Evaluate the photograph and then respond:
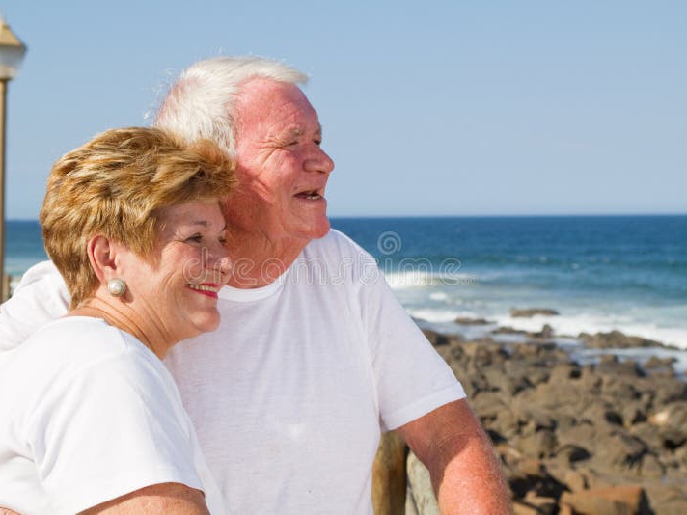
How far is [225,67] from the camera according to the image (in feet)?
6.82

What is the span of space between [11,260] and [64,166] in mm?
53080

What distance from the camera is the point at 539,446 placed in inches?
362

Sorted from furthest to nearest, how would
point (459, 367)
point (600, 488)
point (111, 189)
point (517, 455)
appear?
point (459, 367) → point (517, 455) → point (600, 488) → point (111, 189)

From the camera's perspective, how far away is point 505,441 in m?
9.44

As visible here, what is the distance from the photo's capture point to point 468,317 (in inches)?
940

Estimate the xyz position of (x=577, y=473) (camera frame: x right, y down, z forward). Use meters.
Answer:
(1.92, 1.77, 7.28)

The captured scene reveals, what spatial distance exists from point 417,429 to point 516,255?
158ft

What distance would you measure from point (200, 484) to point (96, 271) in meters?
0.46

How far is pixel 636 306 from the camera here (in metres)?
26.8

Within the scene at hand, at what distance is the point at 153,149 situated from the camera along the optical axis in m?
1.58

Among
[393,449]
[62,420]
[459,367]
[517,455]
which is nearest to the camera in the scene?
[62,420]

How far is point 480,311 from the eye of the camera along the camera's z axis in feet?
84.2

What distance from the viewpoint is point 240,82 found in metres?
2.07

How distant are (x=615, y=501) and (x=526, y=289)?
88.6 feet

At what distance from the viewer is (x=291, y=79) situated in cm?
212

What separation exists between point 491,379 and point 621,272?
26361 mm

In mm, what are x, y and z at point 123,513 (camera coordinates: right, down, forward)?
(-300, 349, 1196)

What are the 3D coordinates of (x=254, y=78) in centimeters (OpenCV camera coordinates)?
(-21, -42, 208)

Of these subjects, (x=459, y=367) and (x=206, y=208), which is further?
(x=459, y=367)

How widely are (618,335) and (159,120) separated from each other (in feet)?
59.4

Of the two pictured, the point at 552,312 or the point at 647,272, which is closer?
the point at 552,312
